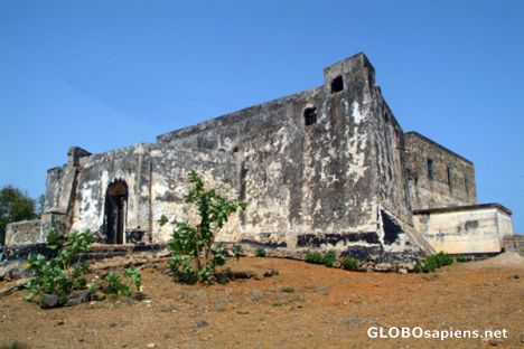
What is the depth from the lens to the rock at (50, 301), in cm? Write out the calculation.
Opposite edges: (38, 301), (59, 301)
Real span across the line of sight: about 34.8 cm
Span in the image = 59 - 38 = 21 px
Focal length: about 450 px
Depth = focal length * real span / span in the image = 450 * 34.8 / 21 = 745.7 cm
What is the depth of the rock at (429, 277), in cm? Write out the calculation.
Opposite edges: (423, 278), (438, 276)
Real span across the line of sight: about 36.5 cm
Span in the image = sqrt((438 - 423)^2 + (278 - 276)^2) = 15 px
Depth = focal length * real span / span in the image = 450 * 36.5 / 15 = 1095.0 cm
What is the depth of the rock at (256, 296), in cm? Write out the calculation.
Opposite edges: (246, 295), (263, 295)
Real span across the line of sight: about 30.1 cm
Span in the image = 263 - 246 = 17 px
Depth = focal length * real span / span in the image = 450 * 30.1 / 17 = 796.8 cm
